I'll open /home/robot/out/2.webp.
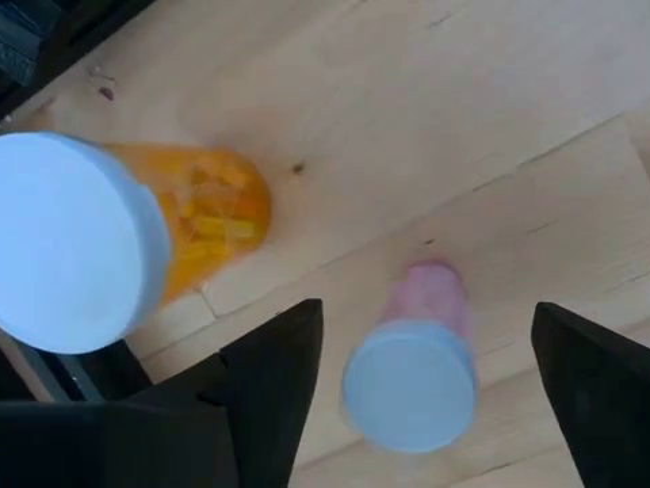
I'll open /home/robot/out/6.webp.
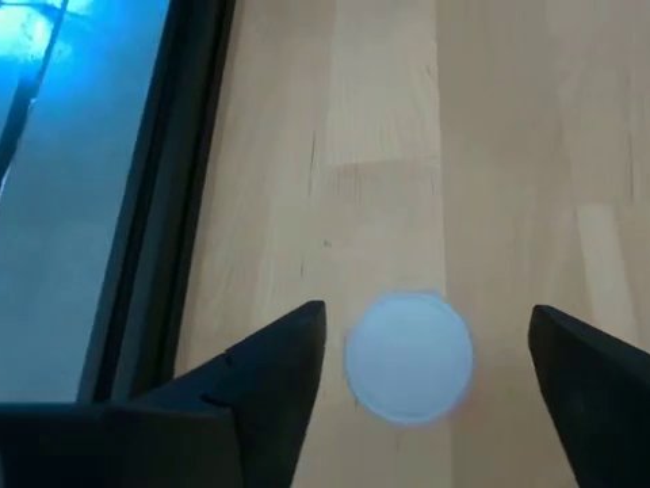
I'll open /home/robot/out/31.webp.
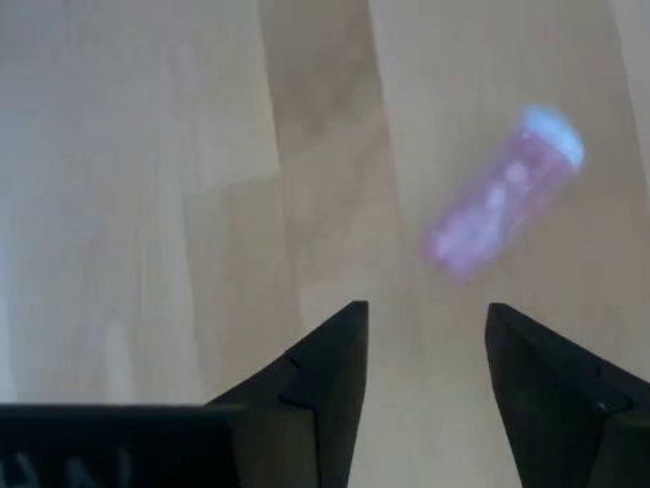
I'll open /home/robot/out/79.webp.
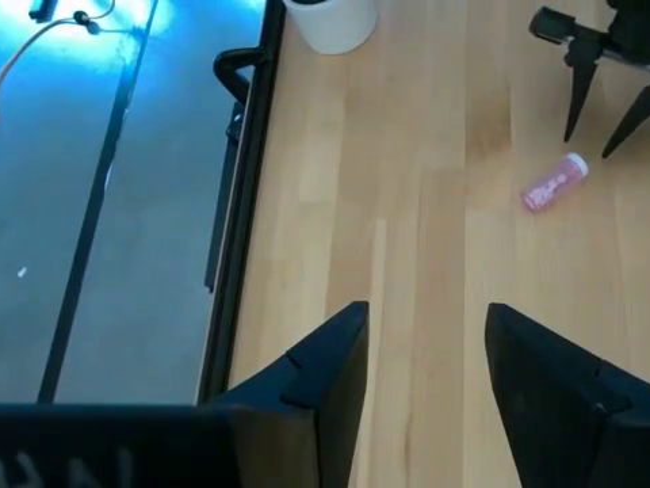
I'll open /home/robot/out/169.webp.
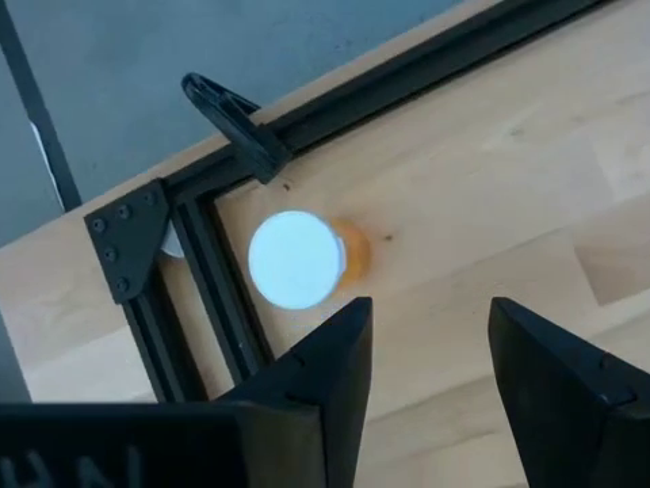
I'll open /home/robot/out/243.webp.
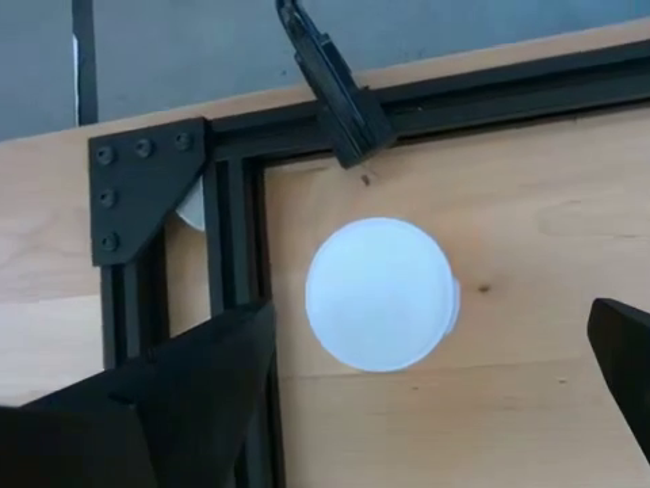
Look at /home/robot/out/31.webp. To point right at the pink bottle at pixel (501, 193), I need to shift 3.3 centimetres right and 1.7 centimetres up.
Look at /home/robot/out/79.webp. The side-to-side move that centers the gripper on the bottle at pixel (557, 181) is 15.1 centimetres right.
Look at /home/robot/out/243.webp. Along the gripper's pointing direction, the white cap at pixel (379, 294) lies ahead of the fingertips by 1.9 centimetres.
